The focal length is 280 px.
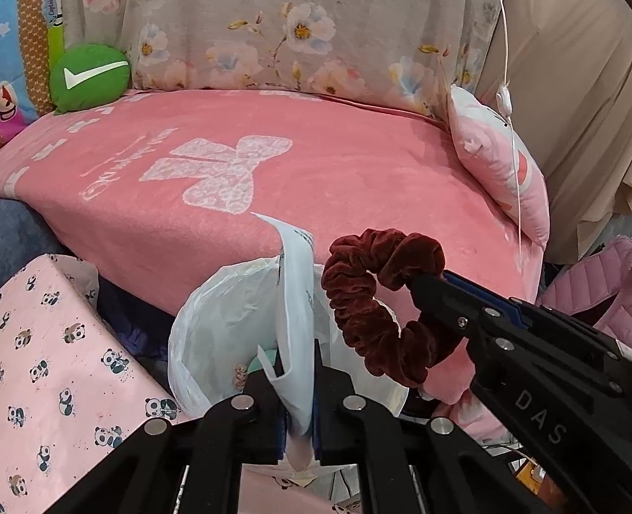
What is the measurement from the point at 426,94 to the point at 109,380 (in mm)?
1014

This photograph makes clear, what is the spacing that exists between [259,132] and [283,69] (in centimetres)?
38.4

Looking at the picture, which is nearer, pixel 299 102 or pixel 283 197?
pixel 283 197

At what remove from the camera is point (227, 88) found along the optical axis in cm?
84.1

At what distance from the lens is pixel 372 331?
5.39 inches

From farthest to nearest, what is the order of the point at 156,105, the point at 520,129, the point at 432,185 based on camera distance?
1. the point at 156,105
2. the point at 520,129
3. the point at 432,185

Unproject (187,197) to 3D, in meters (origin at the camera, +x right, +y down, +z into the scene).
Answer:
(-0.187, -0.089, 0.380)

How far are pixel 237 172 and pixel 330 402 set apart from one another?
0.437 meters

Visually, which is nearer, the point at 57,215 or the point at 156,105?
the point at 57,215

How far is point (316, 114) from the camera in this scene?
2.278 feet

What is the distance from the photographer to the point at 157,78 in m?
0.804

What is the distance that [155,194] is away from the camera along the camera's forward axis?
0.378m

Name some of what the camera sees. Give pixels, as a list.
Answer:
- white paper packet (296, 306)

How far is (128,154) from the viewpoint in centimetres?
46.6

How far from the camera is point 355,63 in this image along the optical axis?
710 mm

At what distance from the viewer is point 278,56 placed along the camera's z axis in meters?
0.731

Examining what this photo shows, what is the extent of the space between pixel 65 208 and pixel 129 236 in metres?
0.184

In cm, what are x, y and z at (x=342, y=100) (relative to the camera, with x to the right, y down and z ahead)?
(9.1, -50.4, 81.8)
